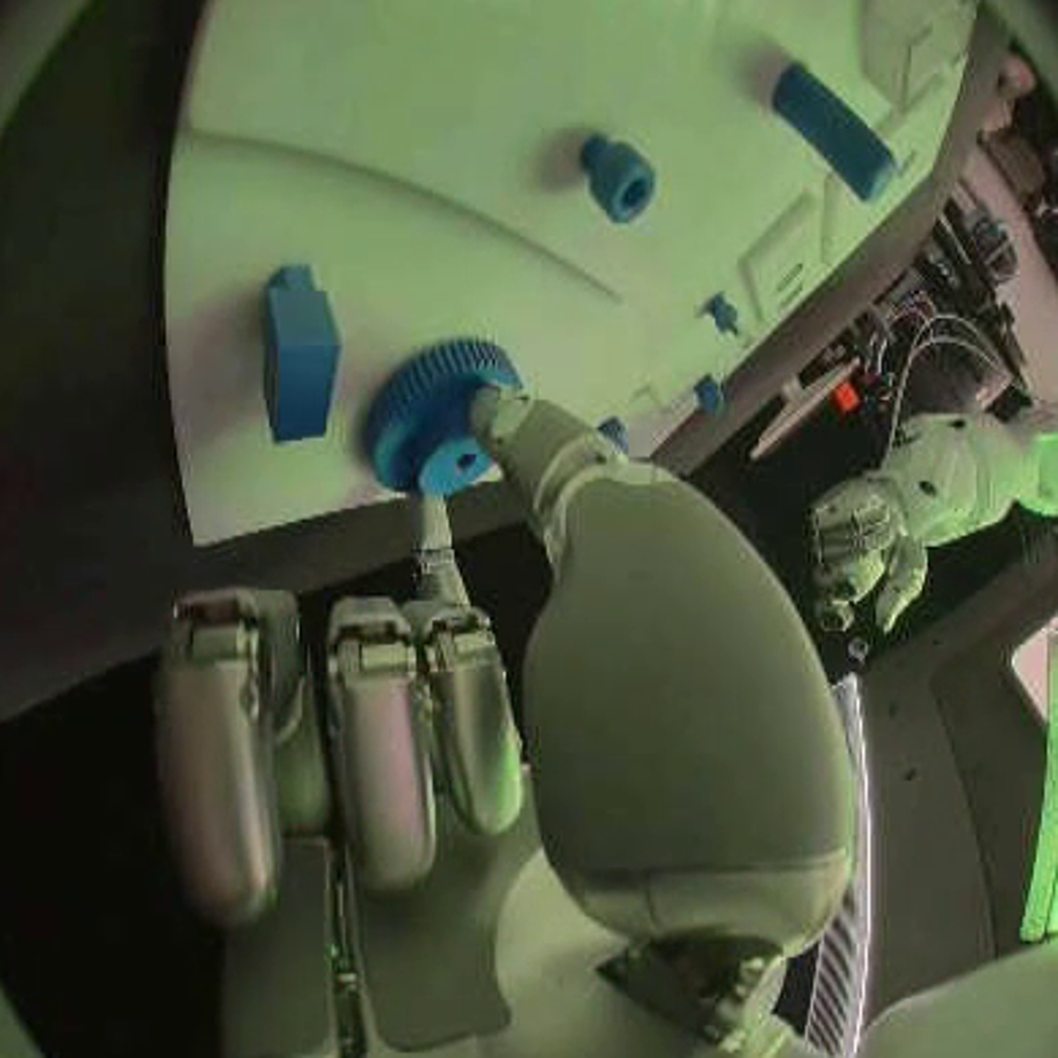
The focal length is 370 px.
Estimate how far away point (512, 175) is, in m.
0.060
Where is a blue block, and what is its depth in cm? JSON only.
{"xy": [300, 354], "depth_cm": 5.4}
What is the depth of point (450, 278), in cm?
8.8
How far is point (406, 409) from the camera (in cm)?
10.6
